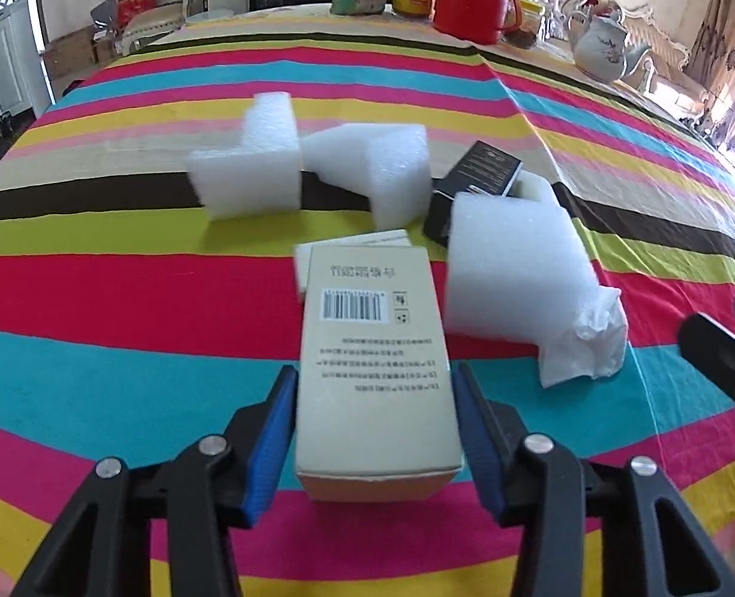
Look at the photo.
What's the distance to the beige cardboard box from the camera position? Use centimeters. Answer 'NOT_FOUND' if you can't see it. 12.3
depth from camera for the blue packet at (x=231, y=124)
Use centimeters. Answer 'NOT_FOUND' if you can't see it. NOT_FOUND
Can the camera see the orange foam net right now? No.
Is there a striped tablecloth in this image? Yes.
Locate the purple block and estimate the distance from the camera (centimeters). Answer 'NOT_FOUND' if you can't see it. NOT_FOUND
Find the real distance, not the image one, between the large white foam block at (x=510, y=272) and the surface at (x=591, y=394). Use centimeters. Answer 'NOT_FOUND' if you can't see it. 10.3
